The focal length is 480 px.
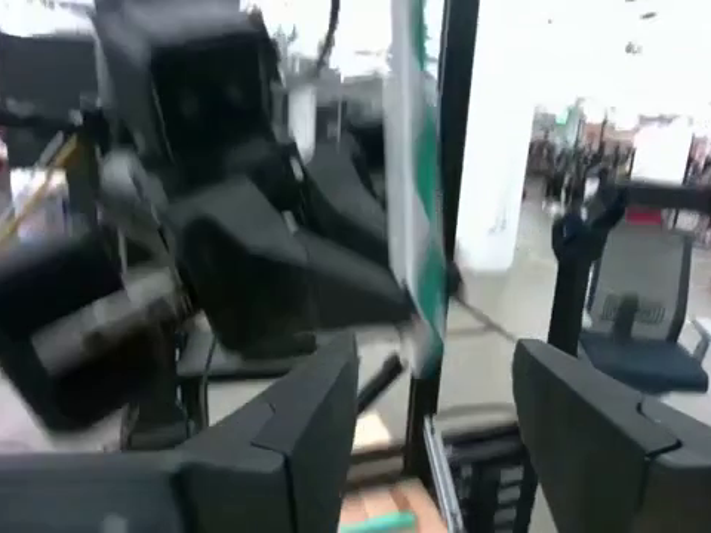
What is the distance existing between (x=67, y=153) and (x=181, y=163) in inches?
43.50

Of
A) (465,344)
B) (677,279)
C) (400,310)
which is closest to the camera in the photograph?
(400,310)

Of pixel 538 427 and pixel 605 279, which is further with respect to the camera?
pixel 605 279

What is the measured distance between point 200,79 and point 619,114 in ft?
17.40

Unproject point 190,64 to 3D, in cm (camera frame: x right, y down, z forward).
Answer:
(-5.6, -6.9, 16.7)

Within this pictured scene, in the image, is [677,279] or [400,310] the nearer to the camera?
[400,310]

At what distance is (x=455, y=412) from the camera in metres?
0.87

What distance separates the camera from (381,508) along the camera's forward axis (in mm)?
686

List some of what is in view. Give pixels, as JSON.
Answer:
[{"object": "straw", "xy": [411, 193]}]

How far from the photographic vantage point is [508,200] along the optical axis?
4.57m

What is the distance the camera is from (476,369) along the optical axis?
2787 mm

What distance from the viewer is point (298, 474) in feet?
0.20

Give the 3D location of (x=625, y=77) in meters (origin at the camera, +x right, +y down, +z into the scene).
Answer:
(2.626, -1.839, 4.457)

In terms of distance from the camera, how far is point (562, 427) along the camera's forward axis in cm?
7.8

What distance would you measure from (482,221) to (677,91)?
7.129ft

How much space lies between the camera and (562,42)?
4639 mm

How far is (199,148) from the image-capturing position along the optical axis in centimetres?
18.3

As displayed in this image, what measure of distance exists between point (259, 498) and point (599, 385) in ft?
0.18
